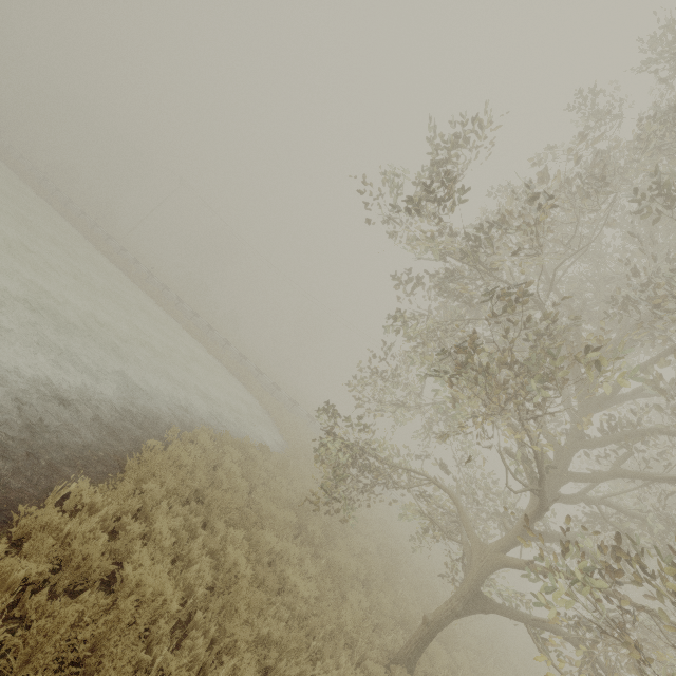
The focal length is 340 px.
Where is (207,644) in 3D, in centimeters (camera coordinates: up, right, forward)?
(-405, -172, 446)

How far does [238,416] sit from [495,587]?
40.8 ft

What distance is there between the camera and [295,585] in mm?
7418

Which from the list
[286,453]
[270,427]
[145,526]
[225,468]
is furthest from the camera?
[270,427]

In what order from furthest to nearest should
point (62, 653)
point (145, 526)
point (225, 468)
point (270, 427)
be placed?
point (270, 427) → point (225, 468) → point (145, 526) → point (62, 653)

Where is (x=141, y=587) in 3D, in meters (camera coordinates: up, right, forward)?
(-3.22, -2.54, 4.35)

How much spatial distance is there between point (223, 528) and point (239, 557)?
93 cm

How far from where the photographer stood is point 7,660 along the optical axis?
3.24 metres

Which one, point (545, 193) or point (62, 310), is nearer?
point (545, 193)

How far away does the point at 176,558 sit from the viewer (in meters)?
5.81

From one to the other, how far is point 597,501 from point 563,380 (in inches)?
207

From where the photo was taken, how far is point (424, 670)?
841 cm

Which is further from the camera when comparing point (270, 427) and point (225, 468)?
point (270, 427)

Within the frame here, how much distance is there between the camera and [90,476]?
6047 mm

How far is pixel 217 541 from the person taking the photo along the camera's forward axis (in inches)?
254

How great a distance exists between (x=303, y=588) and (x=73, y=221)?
34.6 m

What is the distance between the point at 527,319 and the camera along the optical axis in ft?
18.3

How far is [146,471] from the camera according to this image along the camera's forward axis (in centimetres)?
662

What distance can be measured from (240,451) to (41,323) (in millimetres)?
7109

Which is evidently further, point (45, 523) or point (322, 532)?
point (322, 532)
